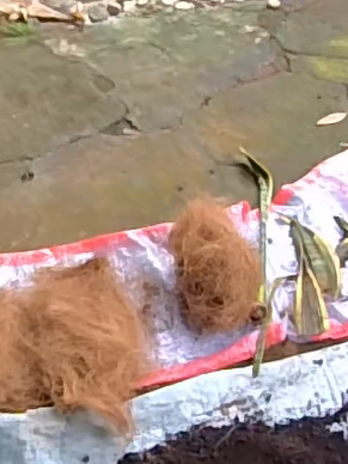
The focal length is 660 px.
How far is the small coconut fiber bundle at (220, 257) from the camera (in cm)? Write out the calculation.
Opposite edges: (205, 196), (228, 331)
True size ~ 18.8 cm
Size in the image = sqrt((228 - 205)**2 + (331 - 196)**2) = 137 px
Distance from the camera = focal length * true size / size in the image = 660 * 18.8 / 137 = 90.6 cm
